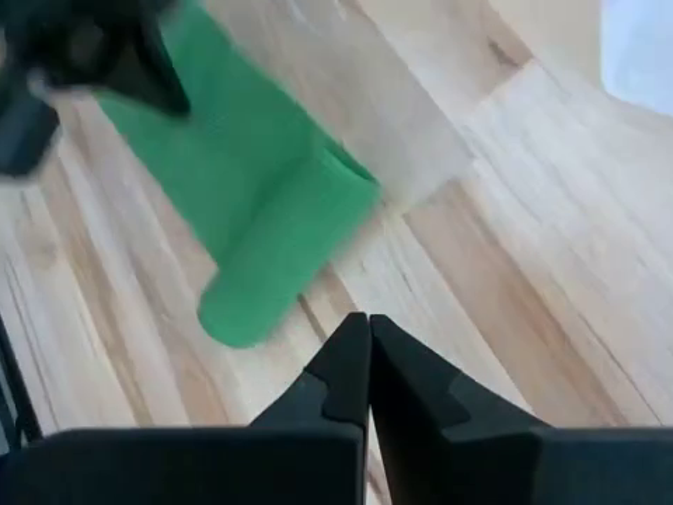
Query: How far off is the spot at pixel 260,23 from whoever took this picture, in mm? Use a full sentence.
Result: The spot at pixel 260,23 has a depth from the camera of 259mm.
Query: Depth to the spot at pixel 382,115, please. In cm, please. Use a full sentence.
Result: The distance from the camera to the spot at pixel 382,115 is 22.6cm.
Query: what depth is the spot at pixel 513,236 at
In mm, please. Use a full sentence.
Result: The camera is separated from the spot at pixel 513,236 by 199mm.
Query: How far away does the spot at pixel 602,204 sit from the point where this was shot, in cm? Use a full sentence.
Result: Looking through the camera, the spot at pixel 602,204 is about 18.5cm away.
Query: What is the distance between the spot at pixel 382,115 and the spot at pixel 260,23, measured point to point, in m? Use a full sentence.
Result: In the real scene, the spot at pixel 382,115 and the spot at pixel 260,23 are separated by 0.098m, point to point.
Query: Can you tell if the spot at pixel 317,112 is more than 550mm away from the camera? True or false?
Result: false
